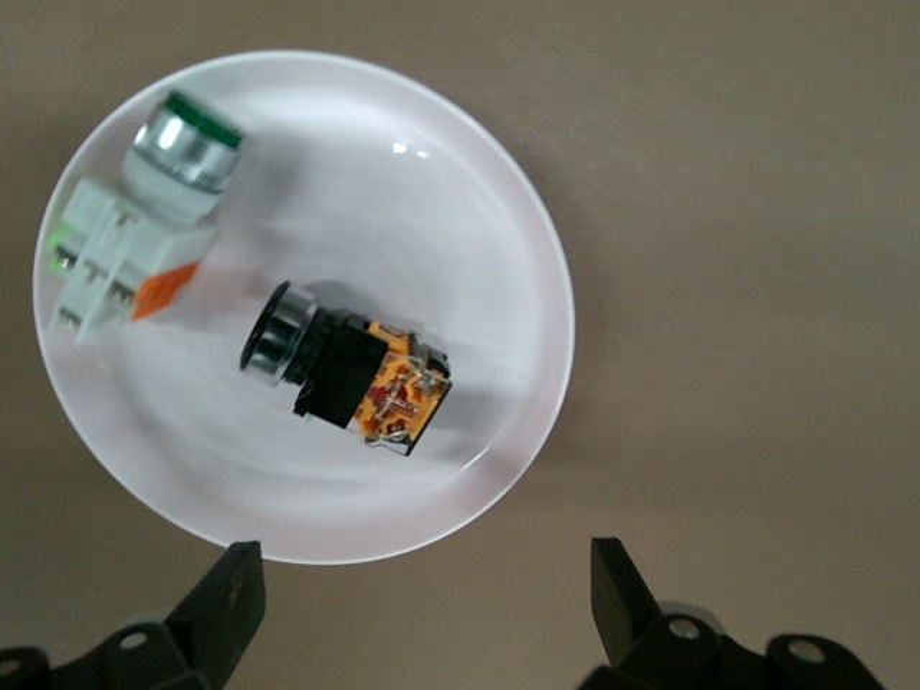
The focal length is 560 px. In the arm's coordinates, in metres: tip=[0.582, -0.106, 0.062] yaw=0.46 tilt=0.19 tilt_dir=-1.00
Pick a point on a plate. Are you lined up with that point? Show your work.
Plate: pixel (371, 194)
Going straight down, the gripper lands at: (430, 451)
Error right in the image: about -0.017 m
Error up in the image: about 0.099 m
Image right, in the arm's axes = (cos(yaw), sin(yaw)) = (cos(0.46), sin(0.46)) = (0.896, 0.444)
Image up, in the arm's axes = (-sin(yaw), cos(yaw)) = (-0.444, 0.896)
Move = error right * image right + error up * image up = -0.017 * (0.896, 0.444) + 0.099 * (-0.444, 0.896) = (-0.059, 0.081) m
Target = tip + move = (0.582, -0.106) + (-0.059, 0.081) = (0.523, -0.025) m
Distance to move = sqrt((-0.059)^2 + 0.081^2) = 0.100 m
Lined up (within 0.02 m)? 0.100 >= 0.02, so no
